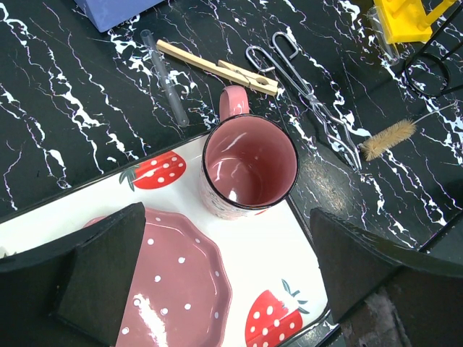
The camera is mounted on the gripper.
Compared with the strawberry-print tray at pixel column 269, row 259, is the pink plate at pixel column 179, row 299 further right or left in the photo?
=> left
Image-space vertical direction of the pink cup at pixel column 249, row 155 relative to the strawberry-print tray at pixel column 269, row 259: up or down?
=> up
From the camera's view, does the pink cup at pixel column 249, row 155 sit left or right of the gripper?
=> right
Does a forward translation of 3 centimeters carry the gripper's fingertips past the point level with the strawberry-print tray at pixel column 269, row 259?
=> no
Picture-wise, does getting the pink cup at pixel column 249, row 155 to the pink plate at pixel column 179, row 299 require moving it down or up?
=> down
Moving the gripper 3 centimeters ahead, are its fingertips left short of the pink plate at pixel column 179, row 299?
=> no
